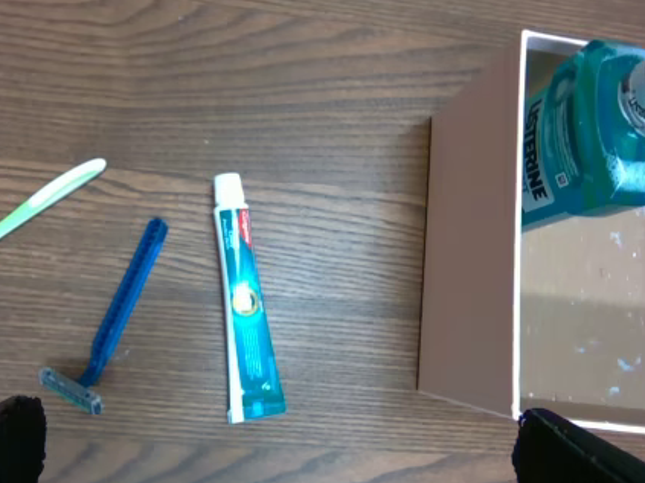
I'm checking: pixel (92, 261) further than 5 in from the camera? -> yes
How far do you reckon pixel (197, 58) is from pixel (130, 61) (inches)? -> 1.7 in
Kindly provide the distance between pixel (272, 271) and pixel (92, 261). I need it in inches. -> 4.2 in
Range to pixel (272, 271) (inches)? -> 12.0 in
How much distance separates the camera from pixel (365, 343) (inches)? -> 12.2 in
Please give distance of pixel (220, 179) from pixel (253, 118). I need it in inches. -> 2.2 in
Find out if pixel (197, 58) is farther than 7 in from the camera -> yes
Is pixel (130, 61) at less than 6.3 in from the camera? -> no
